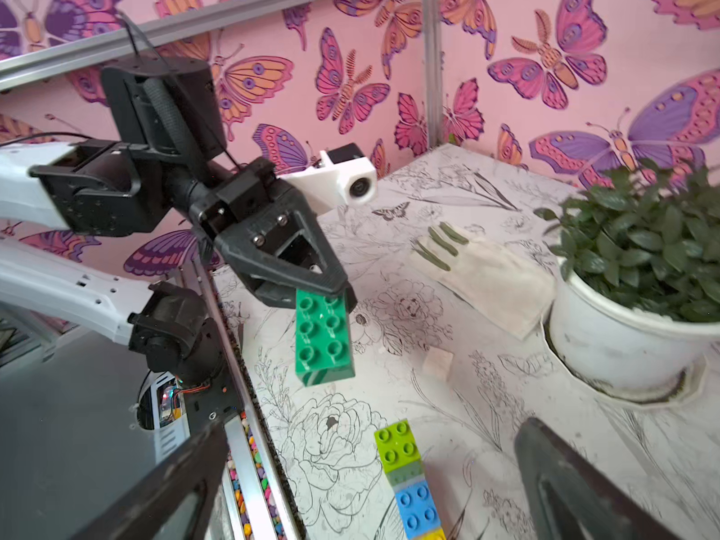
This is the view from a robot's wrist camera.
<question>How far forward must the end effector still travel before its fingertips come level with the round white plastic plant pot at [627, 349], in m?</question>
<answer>about 0.173 metres</answer>
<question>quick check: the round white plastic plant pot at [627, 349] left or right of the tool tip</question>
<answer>right</answer>
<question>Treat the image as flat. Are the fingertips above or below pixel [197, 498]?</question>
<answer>above</answer>
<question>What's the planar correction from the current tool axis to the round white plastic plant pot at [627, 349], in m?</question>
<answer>right by 0.253 metres and down by 0.117 metres</answer>
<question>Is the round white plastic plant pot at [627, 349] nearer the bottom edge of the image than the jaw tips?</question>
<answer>no</answer>
